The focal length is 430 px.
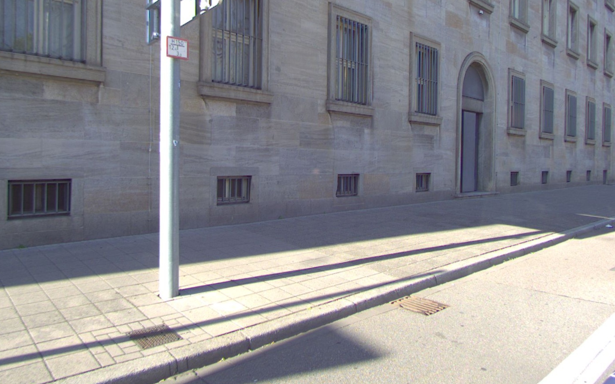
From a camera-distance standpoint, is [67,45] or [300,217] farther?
[300,217]

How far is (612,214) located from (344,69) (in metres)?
8.11

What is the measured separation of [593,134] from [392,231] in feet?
70.1

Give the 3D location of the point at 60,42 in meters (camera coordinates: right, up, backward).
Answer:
(-3.60, 2.09, -5.95)

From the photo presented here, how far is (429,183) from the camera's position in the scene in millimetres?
13275

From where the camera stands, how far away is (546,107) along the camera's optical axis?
19623 millimetres

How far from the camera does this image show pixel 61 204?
624 cm

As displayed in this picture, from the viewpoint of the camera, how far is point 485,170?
53.2ft

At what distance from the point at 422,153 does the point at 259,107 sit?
603 cm

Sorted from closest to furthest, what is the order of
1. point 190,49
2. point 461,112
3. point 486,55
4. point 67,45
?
point 190,49, point 67,45, point 461,112, point 486,55

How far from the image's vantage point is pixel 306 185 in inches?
376

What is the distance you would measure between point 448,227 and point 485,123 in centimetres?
865

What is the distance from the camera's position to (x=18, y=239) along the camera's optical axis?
5.73 m

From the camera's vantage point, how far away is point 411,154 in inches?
488

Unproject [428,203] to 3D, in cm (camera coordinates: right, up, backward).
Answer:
(336, -28, -1244)

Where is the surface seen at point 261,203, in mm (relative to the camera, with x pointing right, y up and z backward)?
(-931, -219, -8690)

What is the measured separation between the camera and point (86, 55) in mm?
6149

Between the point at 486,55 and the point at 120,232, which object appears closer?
the point at 120,232

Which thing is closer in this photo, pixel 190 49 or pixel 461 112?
pixel 190 49

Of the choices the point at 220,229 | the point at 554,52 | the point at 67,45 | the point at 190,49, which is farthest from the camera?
the point at 554,52

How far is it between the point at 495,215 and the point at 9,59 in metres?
10.3

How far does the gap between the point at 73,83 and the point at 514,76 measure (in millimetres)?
15939

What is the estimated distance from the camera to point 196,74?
295 inches
